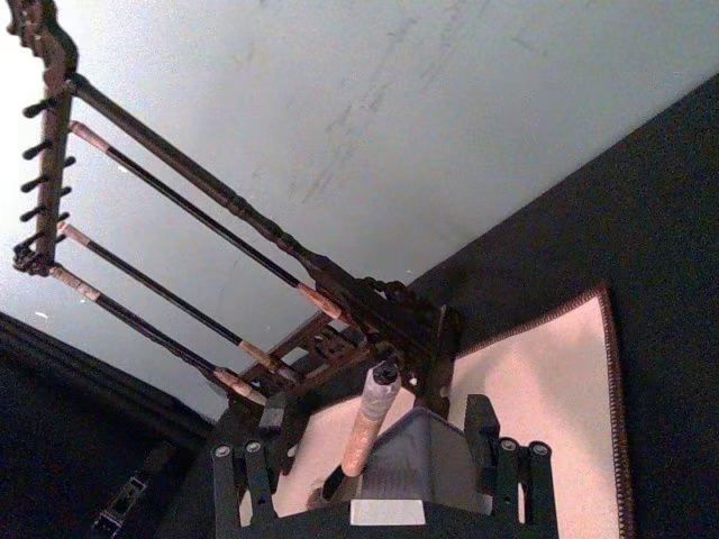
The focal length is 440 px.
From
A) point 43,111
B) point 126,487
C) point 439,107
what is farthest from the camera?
point 126,487

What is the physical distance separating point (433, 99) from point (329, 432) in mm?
343

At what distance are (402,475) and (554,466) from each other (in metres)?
0.077

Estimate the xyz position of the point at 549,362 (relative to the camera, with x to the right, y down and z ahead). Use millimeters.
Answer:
(115, 55, 263)

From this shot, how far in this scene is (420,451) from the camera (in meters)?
0.237

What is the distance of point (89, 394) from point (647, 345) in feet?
3.752

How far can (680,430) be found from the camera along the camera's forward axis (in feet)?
0.596

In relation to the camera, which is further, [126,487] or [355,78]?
[126,487]

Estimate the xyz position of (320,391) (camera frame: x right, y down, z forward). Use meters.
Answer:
(-0.045, 0.153, 0.556)

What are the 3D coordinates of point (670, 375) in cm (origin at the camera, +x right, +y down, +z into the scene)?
(14.2, 4.8, 19.9)

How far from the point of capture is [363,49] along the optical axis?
0.361 m

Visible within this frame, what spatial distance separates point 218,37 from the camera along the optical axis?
0.390 metres

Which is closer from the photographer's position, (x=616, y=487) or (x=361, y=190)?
(x=616, y=487)

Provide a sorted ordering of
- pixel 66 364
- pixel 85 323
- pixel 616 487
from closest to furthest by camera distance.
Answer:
pixel 616 487 → pixel 85 323 → pixel 66 364

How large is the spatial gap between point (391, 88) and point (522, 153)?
126 millimetres

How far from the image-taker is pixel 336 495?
29.1 cm

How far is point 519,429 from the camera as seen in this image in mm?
251

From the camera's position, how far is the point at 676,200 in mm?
257

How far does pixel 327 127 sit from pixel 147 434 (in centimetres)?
95.1

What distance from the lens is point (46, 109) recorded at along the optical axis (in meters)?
0.284

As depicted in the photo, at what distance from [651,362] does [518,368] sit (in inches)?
3.29

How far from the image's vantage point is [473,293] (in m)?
0.392

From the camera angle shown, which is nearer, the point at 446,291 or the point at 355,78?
the point at 355,78
